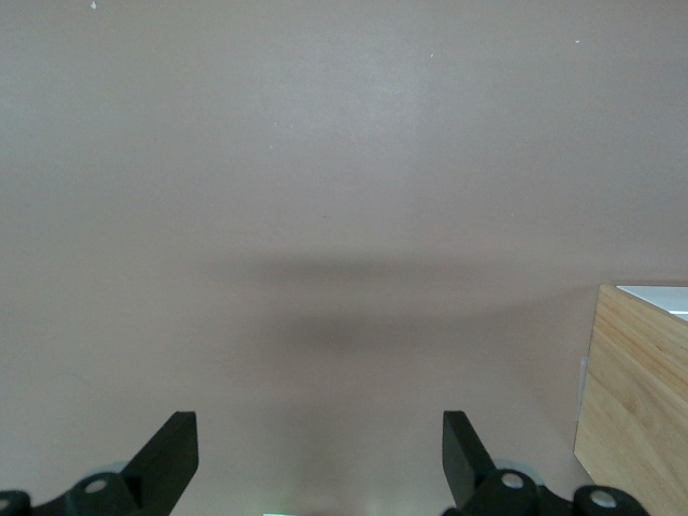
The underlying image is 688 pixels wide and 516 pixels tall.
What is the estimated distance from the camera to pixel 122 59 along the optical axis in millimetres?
497

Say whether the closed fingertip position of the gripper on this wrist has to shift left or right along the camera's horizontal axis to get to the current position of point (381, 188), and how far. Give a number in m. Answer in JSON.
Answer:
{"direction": "right", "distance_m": 0.052}

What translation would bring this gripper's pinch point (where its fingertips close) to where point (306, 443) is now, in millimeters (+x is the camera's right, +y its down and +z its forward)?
(-50, 205, 450)

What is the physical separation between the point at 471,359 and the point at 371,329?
145 mm

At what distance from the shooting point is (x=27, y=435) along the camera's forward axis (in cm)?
62.6

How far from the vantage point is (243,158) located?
0.519 metres

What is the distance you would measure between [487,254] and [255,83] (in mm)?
358

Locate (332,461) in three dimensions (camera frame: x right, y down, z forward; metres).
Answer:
(-0.022, 0.297, 0.620)

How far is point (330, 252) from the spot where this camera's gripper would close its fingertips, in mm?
388

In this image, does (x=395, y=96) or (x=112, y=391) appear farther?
(x=112, y=391)

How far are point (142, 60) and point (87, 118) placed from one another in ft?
0.334

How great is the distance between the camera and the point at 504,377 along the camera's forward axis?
0.577 meters

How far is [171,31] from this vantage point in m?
0.487

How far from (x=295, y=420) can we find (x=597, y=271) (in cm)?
46.1

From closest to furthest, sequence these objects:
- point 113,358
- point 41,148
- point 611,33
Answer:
point 611,33
point 41,148
point 113,358

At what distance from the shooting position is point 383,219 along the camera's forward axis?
0.531m

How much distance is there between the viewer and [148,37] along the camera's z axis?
49.0 centimetres

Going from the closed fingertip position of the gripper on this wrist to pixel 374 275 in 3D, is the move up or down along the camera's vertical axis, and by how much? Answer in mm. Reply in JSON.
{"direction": "up", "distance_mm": 45}

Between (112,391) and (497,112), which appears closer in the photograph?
(497,112)

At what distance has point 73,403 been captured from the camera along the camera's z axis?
2.004ft

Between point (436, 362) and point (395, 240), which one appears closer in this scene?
point (395, 240)

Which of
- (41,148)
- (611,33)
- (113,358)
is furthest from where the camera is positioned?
(113,358)

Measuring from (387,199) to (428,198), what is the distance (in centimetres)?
5.1

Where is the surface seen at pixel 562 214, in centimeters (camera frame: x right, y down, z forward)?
(27.0, -6.0, 52.0)

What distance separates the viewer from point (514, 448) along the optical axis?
1.973 ft

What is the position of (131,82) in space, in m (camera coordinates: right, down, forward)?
(-0.263, -0.220, 0.503)

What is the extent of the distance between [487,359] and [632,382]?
0.167 meters
